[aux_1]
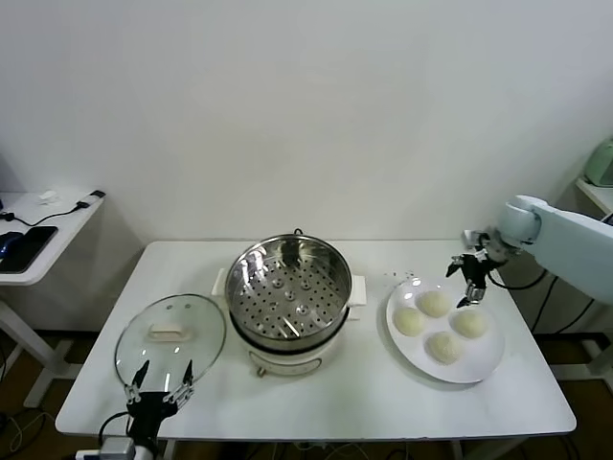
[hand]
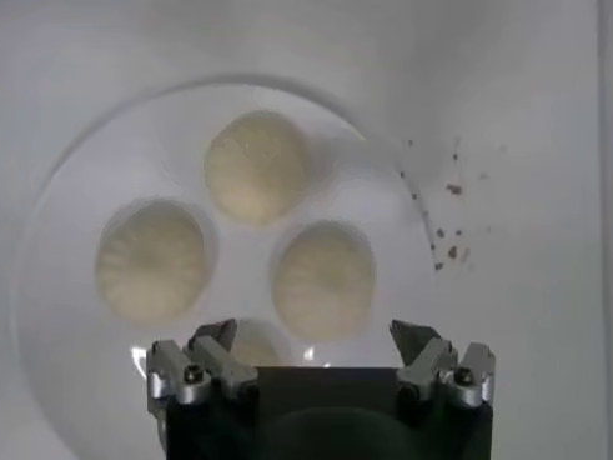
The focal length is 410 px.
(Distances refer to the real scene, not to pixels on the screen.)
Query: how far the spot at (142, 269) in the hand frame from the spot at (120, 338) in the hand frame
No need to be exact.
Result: 5 cm
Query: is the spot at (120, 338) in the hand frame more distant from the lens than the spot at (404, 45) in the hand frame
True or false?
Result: False
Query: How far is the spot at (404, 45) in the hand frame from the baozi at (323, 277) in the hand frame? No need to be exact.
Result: 21 cm
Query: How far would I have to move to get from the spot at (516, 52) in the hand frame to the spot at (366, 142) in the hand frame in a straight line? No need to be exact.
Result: 17 cm
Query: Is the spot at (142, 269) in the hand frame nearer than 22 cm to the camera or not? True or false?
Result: False
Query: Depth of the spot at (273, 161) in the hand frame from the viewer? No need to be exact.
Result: 32 cm
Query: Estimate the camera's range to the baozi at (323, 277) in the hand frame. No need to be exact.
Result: 33 cm
